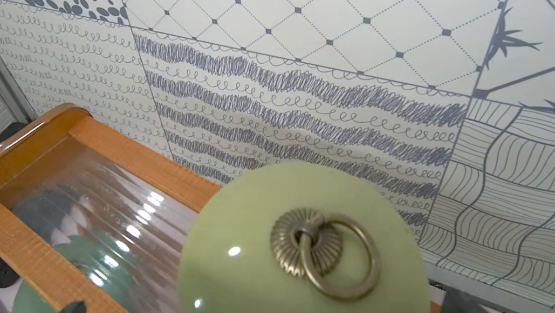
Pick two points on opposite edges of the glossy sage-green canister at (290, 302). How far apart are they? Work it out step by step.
Physical size ~ 7.3 cm
Opposite edges: (179, 302), (429, 302)
Apparent size = 429 - 179 = 250 px
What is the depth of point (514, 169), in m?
0.361
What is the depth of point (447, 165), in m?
0.393
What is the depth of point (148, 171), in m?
0.258
